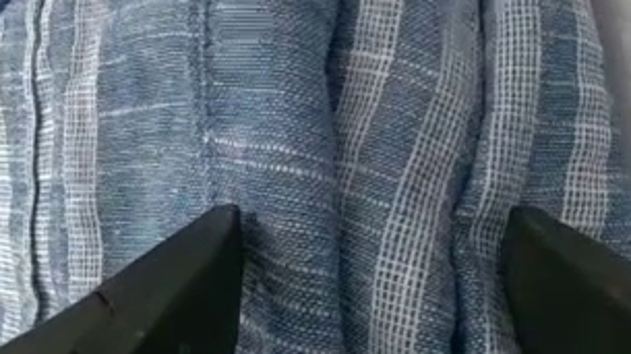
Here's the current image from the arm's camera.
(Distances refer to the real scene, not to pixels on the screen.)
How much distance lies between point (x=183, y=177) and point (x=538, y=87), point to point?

I'd say 6 cm.

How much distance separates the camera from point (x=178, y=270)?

The depth is 8 cm.

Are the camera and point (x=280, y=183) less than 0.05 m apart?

no

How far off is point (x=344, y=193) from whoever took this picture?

About 11 cm.

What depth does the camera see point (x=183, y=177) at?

I'd say 11 cm.

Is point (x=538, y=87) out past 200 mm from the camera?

no

